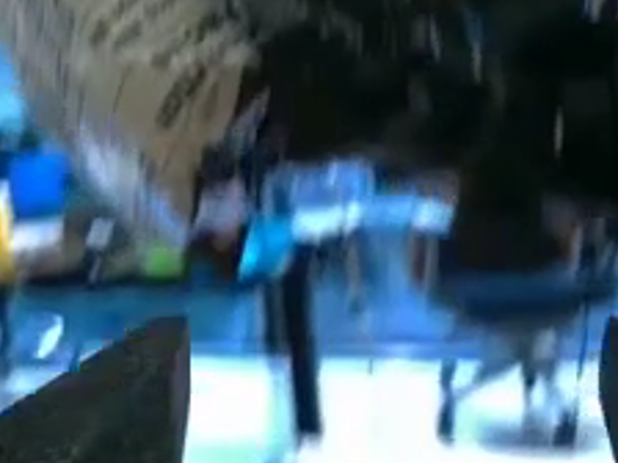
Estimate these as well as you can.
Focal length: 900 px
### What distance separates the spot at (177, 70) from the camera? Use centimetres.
24.5 centimetres

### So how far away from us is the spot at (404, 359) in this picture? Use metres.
3.264 metres

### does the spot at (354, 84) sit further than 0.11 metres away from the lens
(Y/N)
Y

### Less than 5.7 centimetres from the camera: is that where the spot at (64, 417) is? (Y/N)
N

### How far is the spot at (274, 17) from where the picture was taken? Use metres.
0.246 metres

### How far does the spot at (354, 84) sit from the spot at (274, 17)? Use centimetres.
3.0 centimetres

